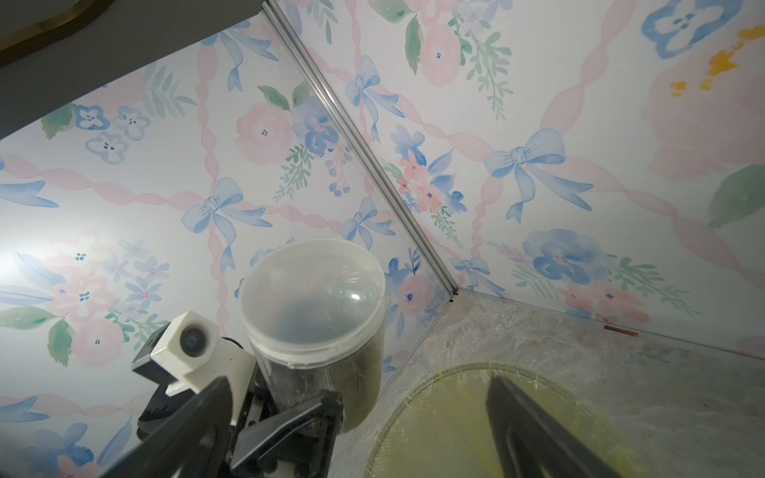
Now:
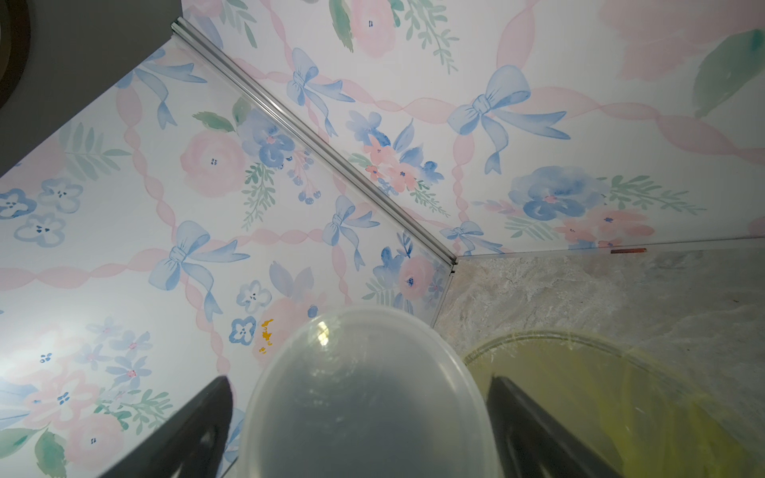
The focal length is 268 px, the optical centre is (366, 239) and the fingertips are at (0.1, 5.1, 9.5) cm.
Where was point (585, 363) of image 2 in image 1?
[546, 401]
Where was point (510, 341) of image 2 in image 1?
[486, 368]
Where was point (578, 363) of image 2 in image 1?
[540, 399]
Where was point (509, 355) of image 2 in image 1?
[481, 380]
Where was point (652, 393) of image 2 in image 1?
[593, 440]
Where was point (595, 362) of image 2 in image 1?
[555, 404]
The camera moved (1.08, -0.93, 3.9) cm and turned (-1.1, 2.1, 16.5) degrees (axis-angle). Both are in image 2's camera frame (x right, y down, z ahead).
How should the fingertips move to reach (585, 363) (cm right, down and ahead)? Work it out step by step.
Match in image 1: (546, 401)
Lens distortion: small, but non-square pixels can throw off triangulation
Depth ≈ 23.6 cm
Right of the camera ≈ 19.5 cm
Down from the camera ≈ 10.2 cm
Offset = (right, down, depth) - fingertips = (19.5, 10.2, 23.6) - (0.1, 5.1, 9.5) = (19.4, 5.1, 14.1) cm
Between the fingers? no
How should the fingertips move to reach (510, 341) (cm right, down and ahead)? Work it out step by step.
Match in image 1: (486, 368)
Lens distortion: small, but non-square pixels can throw off triangulation
Depth ≈ 28.7 cm
Right of the camera ≈ 15.6 cm
Down from the camera ≈ 10.3 cm
Offset = (right, down, depth) - fingertips = (15.6, 10.3, 28.7) - (0.1, 5.1, 9.5) = (15.5, 5.2, 19.2) cm
Between the fingers? no
